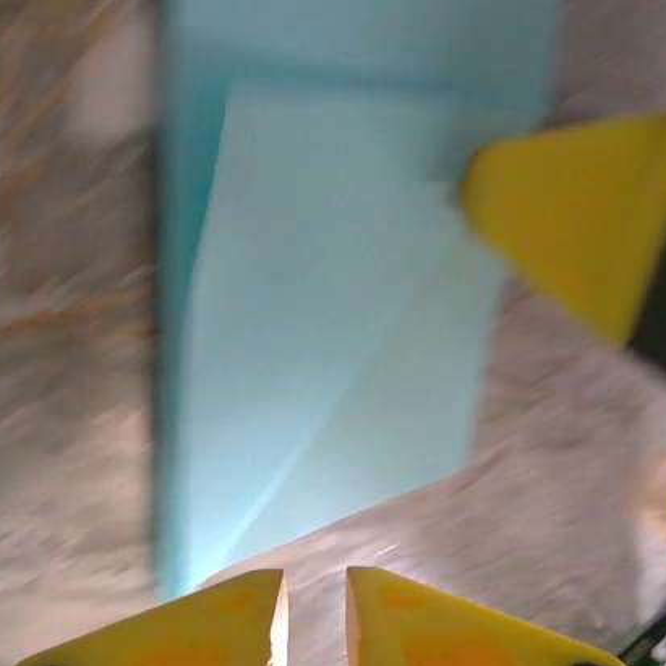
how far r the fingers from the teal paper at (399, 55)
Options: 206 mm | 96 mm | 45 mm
96 mm
